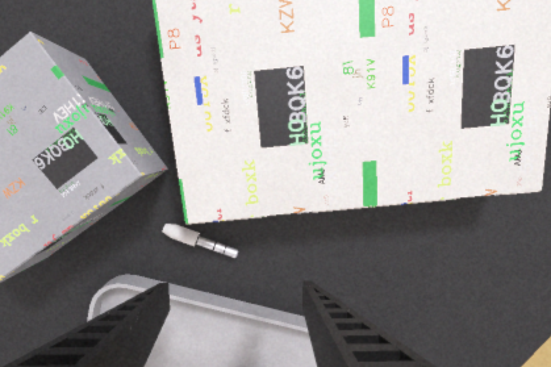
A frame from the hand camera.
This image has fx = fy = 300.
The separation between the fingertips and the box near (23, 159) measures 130 millimetres.
Moving straight along its axis, the tool tip reaches the level of the tray near (215, 357) after 79 millimetres.
The book near (354, 87) sits 123 millimetres from the gripper's fingertips.
For the tool tip to get to the plug near (197, 240), move it 31 millimetres left, 7 millimetres up and 70 millimetres forward.
The end-effector-frame vertical offset from the gripper line to the tray near (215, 357) comes out to 88 millimetres down.
The distance between the lens and the spot at pixel (0, 4) is 183 millimetres.
From the fingertips, the distance to the spot at pixel (389, 132) comes to 119 millimetres.
The lateral move that lines the hand up with the tray near (215, 357) is 22 millimetres left.
